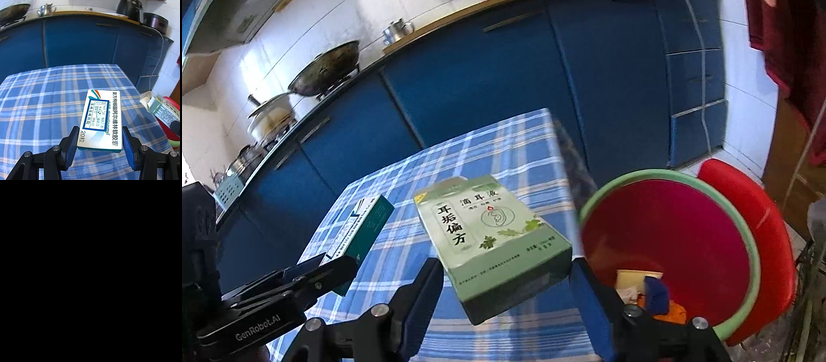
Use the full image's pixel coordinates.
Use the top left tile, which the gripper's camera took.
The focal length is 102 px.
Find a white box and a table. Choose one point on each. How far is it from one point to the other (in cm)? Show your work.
White box: at (102, 119), depth ~ 11.9 cm
Table: at (21, 108), depth ~ 21.9 cm
Gap across the image ~ 22.4 cm
Depth gap = 21.9 - 11.9 = 10.0 cm
Distance = sqrt(gap across the image**2 + depth gap**2) = sqrt(22.4**2 + 10.0**2) = 24.5 cm
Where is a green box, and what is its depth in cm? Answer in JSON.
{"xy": [163, 111], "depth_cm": 14.7}
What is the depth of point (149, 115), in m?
0.263
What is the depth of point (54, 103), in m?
0.249
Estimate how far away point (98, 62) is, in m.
0.676
